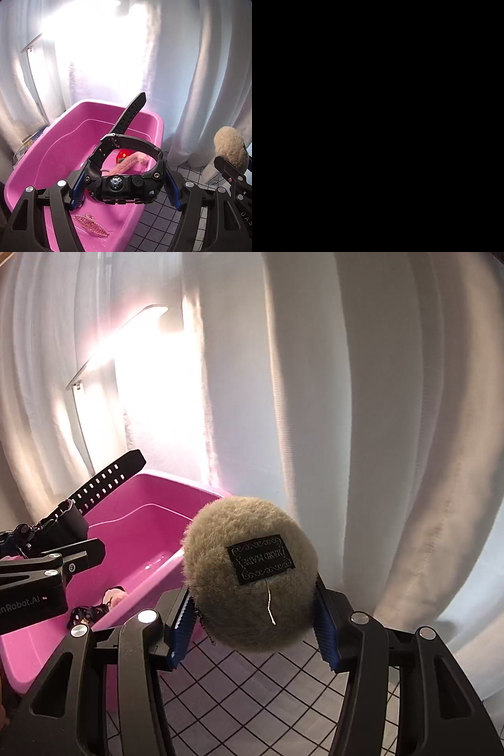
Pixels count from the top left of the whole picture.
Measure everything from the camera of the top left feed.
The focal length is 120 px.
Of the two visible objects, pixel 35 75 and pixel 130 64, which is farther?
pixel 35 75

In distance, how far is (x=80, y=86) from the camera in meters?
0.34

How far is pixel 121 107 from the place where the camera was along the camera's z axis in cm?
31.1

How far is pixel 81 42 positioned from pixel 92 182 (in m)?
0.34

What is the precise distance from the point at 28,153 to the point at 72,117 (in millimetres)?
158

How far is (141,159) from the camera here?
1.033 feet

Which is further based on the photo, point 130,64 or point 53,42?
point 53,42

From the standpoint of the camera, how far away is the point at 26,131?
0.45 metres

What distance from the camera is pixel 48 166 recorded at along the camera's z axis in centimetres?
24.6

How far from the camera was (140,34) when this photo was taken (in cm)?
19.2

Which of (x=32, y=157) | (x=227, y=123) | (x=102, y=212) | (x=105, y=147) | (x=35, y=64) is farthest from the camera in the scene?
(x=35, y=64)

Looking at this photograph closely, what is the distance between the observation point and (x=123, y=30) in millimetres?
207

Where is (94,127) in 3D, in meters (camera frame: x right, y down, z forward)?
(-0.104, 0.005, 0.387)

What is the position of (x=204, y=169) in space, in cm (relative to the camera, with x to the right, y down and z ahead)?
(27.3, 14.8, 32.7)

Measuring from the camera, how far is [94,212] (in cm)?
25.9

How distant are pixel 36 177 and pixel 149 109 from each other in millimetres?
331

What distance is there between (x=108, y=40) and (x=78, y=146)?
32.3cm

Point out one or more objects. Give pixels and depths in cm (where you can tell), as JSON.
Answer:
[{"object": "thin metal stand", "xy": [31, 64]}, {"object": "black wristwatch", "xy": [120, 186], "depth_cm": 7.3}, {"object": "fuzzy pink band", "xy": [126, 165]}, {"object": "ball chain", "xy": [214, 178]}, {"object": "pink plastic tub", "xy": [35, 166], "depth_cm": 20.3}]
